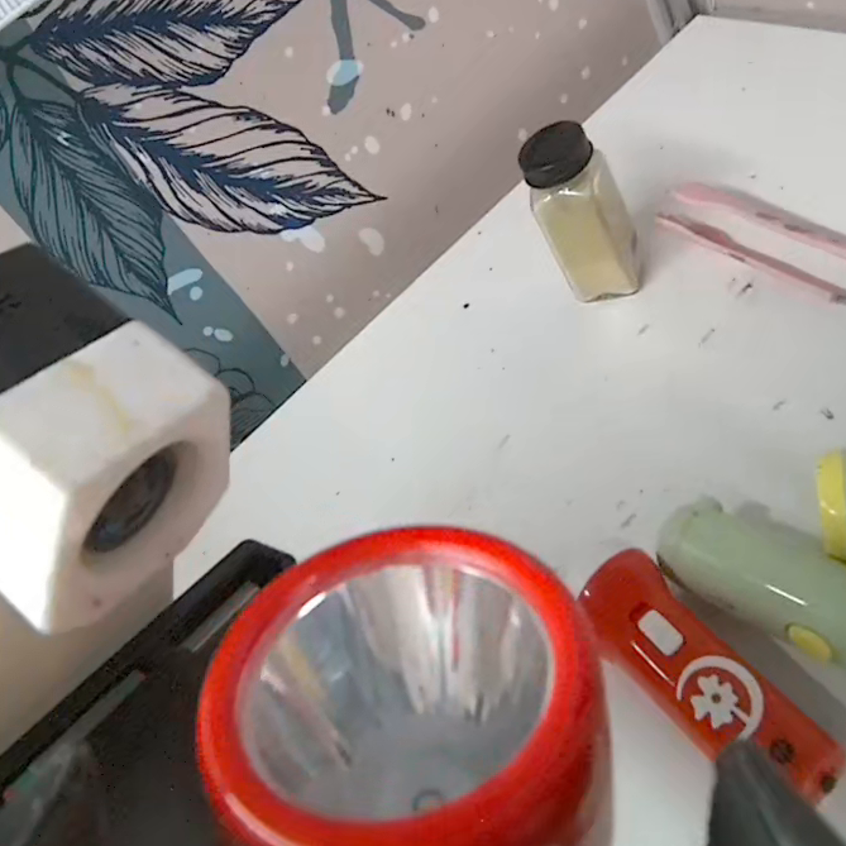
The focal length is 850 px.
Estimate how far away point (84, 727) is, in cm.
15.8
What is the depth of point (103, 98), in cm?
58.3
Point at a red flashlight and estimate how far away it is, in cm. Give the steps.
Pixel: (400, 841)
Edges: (209, 797), (611, 797)
Size in pixels = 611 - 209 = 402 px
Real size ≈ 4.0 cm
Distance from the camera = focal length * real size / size in pixels = 850 * 4.0 / 402 = 8.5 cm
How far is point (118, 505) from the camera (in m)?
0.118
